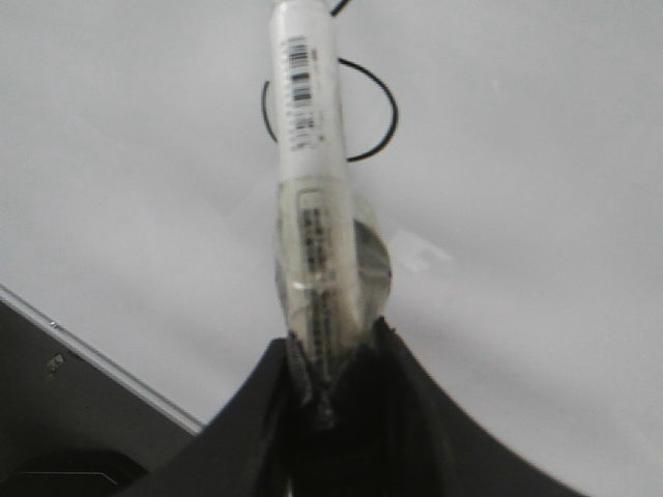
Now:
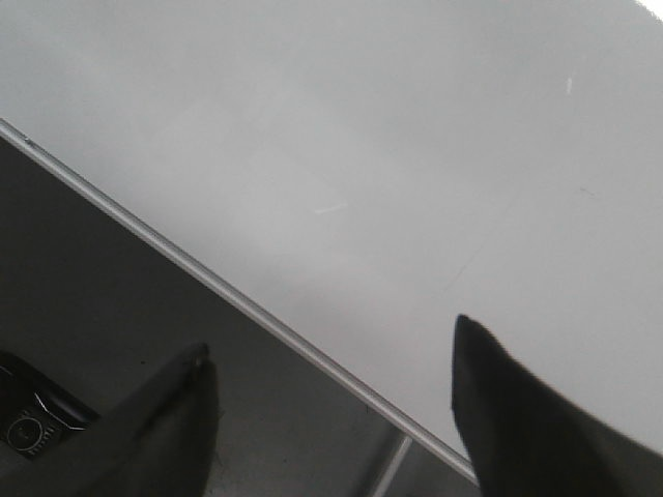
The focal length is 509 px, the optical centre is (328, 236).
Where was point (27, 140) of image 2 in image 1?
[53, 324]
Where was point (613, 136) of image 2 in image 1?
out of view
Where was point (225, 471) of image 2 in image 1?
out of view
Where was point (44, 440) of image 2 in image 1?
out of view
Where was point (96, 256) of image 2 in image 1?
hidden
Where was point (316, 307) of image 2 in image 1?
out of view
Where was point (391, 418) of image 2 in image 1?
out of view
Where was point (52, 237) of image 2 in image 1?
hidden
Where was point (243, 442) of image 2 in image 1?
out of view
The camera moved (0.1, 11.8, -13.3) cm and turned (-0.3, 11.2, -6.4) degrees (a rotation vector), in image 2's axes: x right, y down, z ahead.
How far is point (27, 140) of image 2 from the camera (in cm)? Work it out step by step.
Same point in image 1: (53, 324)
Lens distortion: small
Corrected for the turn = (53, 324) rotated by (0.3, -11.2, 6.4) degrees = (-102, 292)
Disparity in y = 292 - 140 = 152 px
Pixels from centre = 292 - 236 = 56 px
Depth = (focal length * move down - pixels from centre * move ahead) / disparity = (509 * 11.8 - 56 * (-13.3)) / 152 = (6006.2 - (-744.8)) / 152 = 6751 / 152 = 44.4 cm
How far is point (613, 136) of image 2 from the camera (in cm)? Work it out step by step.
Same point in image 1: out of view, so can't triangulate
Depth: about 29.0 cm
